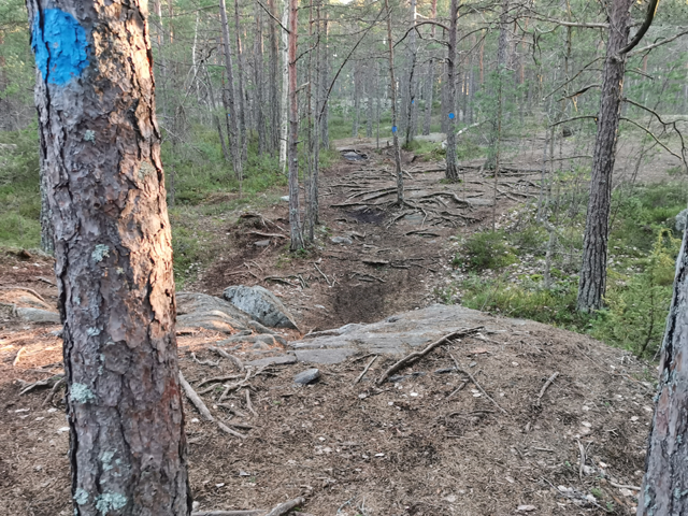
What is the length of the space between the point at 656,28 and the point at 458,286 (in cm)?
1386

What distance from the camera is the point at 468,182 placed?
1642 cm

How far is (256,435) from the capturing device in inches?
129

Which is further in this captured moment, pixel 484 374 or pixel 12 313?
pixel 12 313

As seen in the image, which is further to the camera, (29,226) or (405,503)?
(29,226)

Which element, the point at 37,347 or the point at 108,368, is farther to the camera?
the point at 37,347

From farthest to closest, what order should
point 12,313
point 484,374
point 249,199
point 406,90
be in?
point 406,90
point 249,199
point 12,313
point 484,374

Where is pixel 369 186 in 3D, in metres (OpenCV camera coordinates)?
(1.02, -2.88, 17.09)

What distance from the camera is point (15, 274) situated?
22.4ft

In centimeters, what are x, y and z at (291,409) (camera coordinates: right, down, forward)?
(-45, 132, 370)

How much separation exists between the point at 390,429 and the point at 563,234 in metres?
8.79

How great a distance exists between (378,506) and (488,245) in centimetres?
893

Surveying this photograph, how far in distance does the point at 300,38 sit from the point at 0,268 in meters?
24.4

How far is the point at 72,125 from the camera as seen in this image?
1.58 m

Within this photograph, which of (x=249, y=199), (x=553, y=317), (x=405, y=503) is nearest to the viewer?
(x=405, y=503)

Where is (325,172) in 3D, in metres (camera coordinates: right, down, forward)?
(-0.93, -4.21, 20.92)

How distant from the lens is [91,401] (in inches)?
66.1

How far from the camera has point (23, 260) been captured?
751cm

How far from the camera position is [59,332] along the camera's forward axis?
193 inches

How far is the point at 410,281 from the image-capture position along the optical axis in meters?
10.1

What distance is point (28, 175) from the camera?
14016 mm

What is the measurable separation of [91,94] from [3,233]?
37.1ft

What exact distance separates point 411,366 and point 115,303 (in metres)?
3.38
